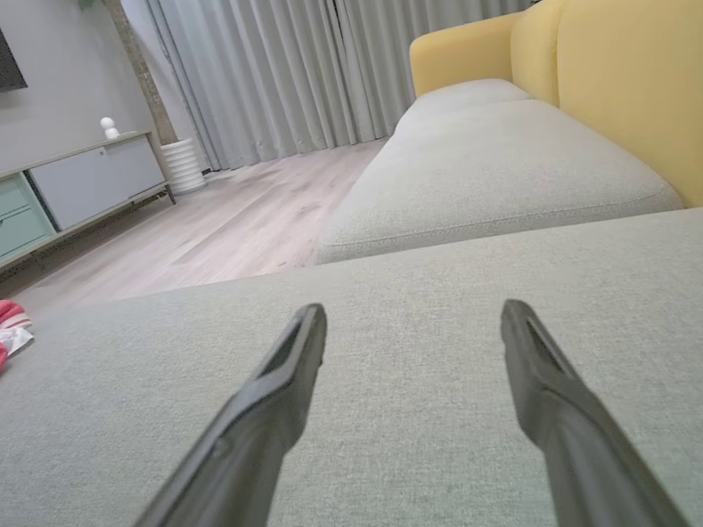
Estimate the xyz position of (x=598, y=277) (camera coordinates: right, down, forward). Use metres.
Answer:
(0.187, 0.010, 0.312)

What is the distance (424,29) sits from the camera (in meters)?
3.381

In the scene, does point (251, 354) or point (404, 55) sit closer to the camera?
point (251, 354)

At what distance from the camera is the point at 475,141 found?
90.8cm

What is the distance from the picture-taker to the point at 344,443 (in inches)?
9.16

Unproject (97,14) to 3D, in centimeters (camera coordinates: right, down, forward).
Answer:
(-171.5, -169.1, 321.1)

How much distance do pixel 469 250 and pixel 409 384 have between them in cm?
20.6

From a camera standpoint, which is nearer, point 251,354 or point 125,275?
point 251,354

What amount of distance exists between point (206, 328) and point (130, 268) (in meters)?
1.845

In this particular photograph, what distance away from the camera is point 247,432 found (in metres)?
0.075

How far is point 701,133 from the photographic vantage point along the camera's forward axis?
531 mm

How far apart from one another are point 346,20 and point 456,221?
3397 millimetres

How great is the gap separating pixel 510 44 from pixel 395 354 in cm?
267.3

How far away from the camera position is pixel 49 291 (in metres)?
2.045

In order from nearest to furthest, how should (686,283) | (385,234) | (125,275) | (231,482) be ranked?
1. (231,482)
2. (686,283)
3. (385,234)
4. (125,275)

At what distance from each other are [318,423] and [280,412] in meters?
0.181

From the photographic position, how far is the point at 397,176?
826 mm

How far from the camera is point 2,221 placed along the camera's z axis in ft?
6.851

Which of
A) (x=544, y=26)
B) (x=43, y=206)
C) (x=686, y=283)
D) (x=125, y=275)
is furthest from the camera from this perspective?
(x=43, y=206)

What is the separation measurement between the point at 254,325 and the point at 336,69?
364.6cm

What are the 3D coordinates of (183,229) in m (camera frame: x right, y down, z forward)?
(-0.894, -0.181, 2.492)

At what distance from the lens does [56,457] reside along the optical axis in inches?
11.66

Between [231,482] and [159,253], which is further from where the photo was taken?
[159,253]
